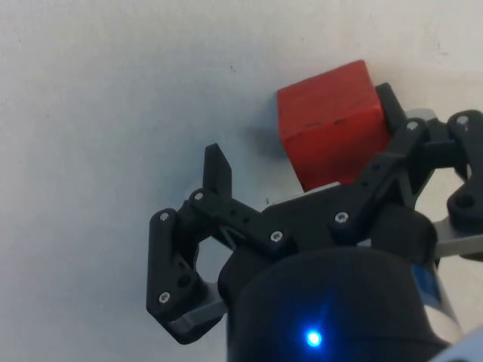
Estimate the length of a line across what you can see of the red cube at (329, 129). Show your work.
Actual span: about 4.8 cm
Endpoints: (283, 147), (382, 110)
Span in pixels = sqrt((382 - 283)^2 + (147 - 110)^2) = 106 px
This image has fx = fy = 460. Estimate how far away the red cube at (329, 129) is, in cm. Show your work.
Distance from the camera = focal length * actual span / span in pixels = 460 * 4.8 / 106 = 20.8 cm
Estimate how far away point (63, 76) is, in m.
0.26
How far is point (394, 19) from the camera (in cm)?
23.1
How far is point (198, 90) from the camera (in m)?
0.26
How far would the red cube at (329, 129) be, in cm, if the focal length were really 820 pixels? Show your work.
Distance from the camera = focal length * actual span / span in pixels = 820 * 4.8 / 106 = 37.1 cm
